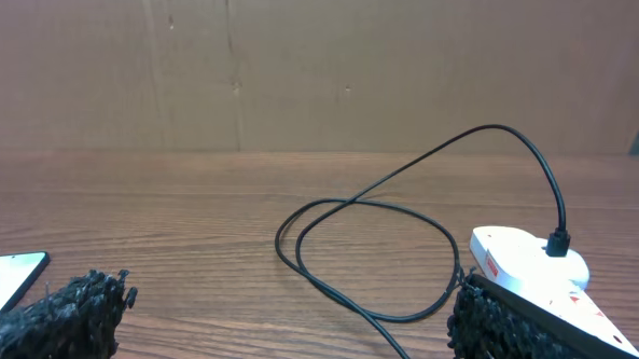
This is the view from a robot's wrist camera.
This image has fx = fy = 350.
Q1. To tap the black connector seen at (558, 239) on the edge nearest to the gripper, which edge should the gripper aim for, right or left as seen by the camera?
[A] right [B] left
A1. B

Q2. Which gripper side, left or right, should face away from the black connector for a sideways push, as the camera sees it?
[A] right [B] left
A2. B

